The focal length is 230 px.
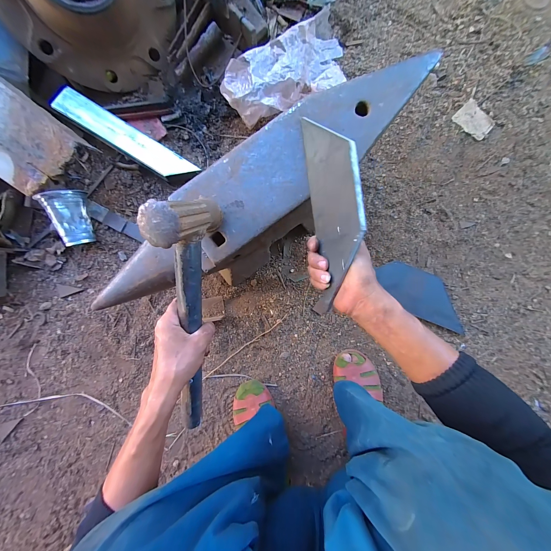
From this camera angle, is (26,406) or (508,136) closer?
(508,136)

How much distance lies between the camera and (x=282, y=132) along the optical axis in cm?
35.8

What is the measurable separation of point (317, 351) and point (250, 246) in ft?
1.002

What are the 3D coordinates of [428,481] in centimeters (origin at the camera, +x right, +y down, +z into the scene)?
(9.7, 13.0, 14.6)

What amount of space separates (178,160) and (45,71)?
33.6 cm

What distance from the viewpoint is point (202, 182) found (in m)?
0.359

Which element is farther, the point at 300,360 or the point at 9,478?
the point at 9,478

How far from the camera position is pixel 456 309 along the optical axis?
0.518 metres

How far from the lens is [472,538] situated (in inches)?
4.59

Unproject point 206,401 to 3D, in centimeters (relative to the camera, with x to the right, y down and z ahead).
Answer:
(-16.4, 29.9, 55.0)

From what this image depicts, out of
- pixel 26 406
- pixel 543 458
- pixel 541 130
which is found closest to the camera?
pixel 543 458

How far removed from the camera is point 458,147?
522 mm

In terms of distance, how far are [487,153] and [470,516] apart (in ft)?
2.226

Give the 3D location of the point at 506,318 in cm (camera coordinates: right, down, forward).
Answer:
(51.3, 9.6, 51.4)

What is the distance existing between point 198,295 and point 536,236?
2.355 feet

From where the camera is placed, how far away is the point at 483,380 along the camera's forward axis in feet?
0.861

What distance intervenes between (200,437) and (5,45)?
0.934 metres

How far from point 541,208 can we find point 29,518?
1433 mm

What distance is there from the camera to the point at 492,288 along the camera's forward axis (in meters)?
0.514

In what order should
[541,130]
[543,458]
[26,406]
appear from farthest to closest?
[26,406], [541,130], [543,458]

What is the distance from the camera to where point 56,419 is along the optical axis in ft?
1.894

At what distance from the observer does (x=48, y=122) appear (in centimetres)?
42.7
